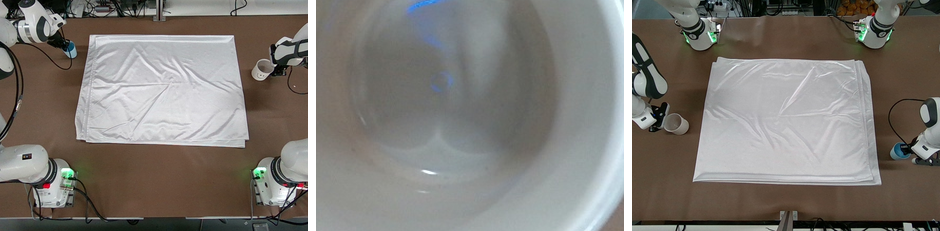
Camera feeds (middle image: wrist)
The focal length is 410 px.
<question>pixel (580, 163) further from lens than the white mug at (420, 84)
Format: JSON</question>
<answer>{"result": false}</answer>
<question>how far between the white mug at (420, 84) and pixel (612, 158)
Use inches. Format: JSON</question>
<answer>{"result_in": 3.9}</answer>
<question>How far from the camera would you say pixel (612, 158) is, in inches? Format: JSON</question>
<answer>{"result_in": 3.4}</answer>
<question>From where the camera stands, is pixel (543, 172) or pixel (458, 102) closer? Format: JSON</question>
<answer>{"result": "pixel (543, 172)"}</answer>
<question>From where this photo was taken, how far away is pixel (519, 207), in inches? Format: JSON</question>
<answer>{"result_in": 4.6}</answer>
